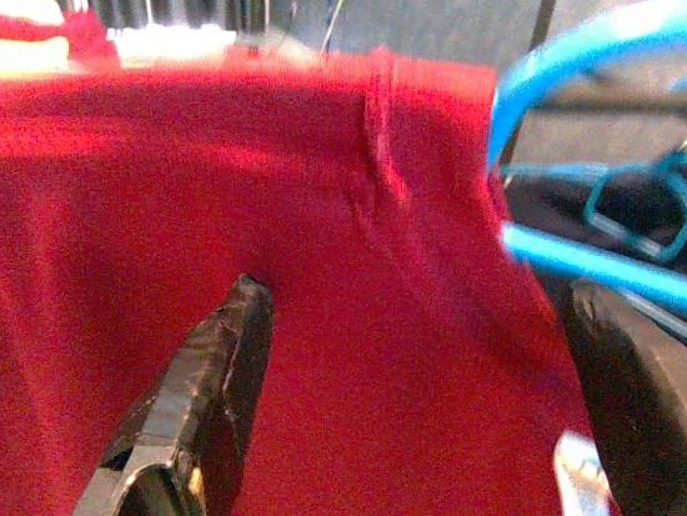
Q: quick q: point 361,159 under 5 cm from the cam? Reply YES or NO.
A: NO.
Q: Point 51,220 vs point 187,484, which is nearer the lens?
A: Point 187,484.
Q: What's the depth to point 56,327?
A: About 11.4 cm.
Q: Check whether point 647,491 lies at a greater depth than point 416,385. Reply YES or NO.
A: NO.
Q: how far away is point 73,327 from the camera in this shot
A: About 11.4 cm.
